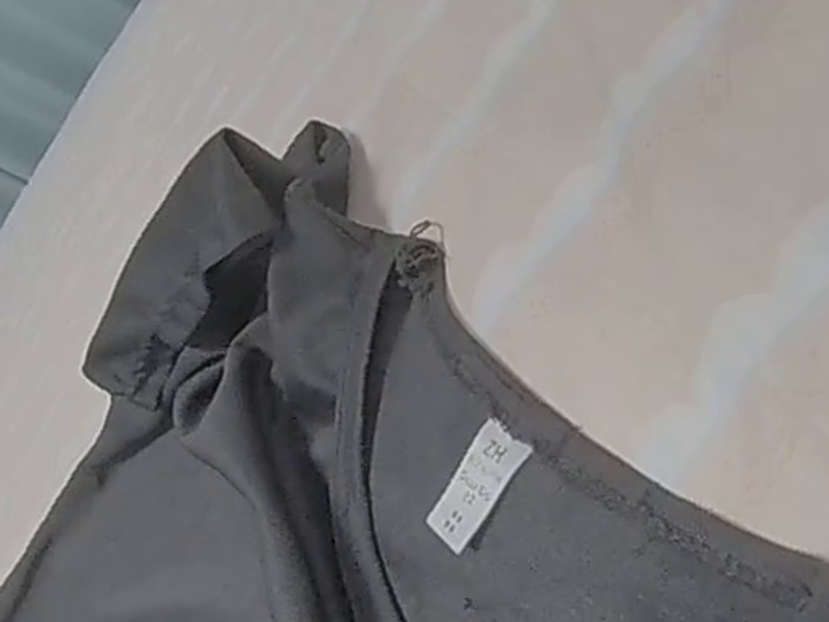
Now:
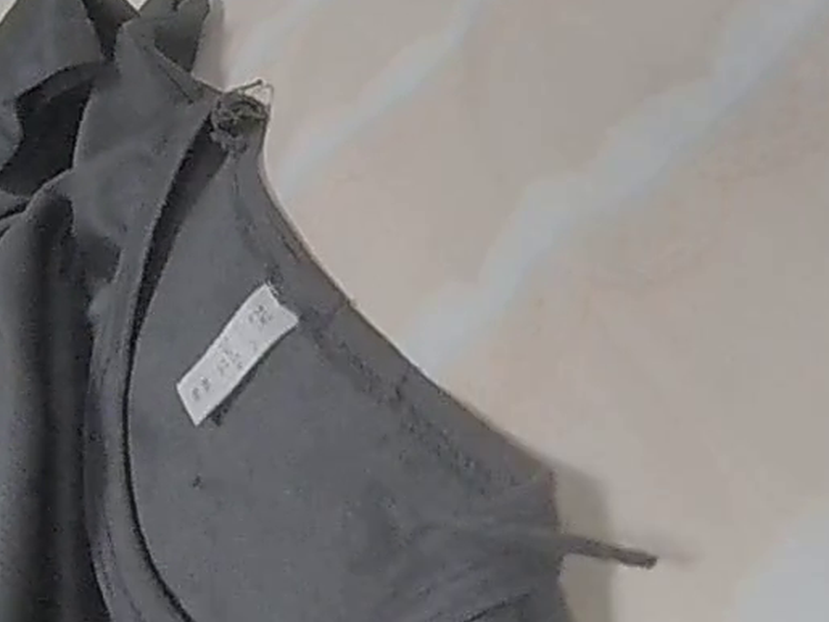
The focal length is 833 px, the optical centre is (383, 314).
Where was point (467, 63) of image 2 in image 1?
[630, 191]
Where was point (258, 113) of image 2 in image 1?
[434, 253]
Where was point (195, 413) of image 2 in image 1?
[453, 543]
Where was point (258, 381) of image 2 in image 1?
[507, 507]
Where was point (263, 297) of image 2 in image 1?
[492, 431]
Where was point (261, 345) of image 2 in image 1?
[503, 476]
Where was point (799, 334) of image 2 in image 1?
out of view
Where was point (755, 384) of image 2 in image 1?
out of view
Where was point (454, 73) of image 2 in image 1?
[620, 201]
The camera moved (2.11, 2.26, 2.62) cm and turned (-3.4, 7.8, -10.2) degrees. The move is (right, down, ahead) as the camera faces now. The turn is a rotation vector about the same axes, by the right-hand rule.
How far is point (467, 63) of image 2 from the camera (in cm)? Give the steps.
In image 1: (630, 191)
Lens distortion: small
With the camera's turn undone = (630, 191) rotated by (3.4, -7.8, 10.2) degrees = (534, 180)
Parallax in y = 180 - 63 = 117 px
Pixels from centre = 180 - 314 = -134 px
Depth = (focal length × move down - pixels from centre × move ahead) / parallax = (833 × 2.26 - (-134) × 2.62) / 117 = (1882.58 - (-351.08)) / 117 = 2233.66 / 117 = 19.1 cm
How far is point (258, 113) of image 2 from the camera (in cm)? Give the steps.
In image 1: (434, 253)
Lens distortion: small
With the camera's turn undone = (434, 253) rotated by (3.4, -7.8, 10.2) degrees = (335, 203)
Parallax in y = 203 - 113 = 90 px
Pixels from centre = 203 - 314 = -111 px
Depth = (focal length × move down - pixels from centre × move ahead) / parallax = (833 × 2.26 - (-111) × 2.62) / 90 = (1882.58 - (-290.82)) / 90 = 2173.4 / 90 = 24.1 cm
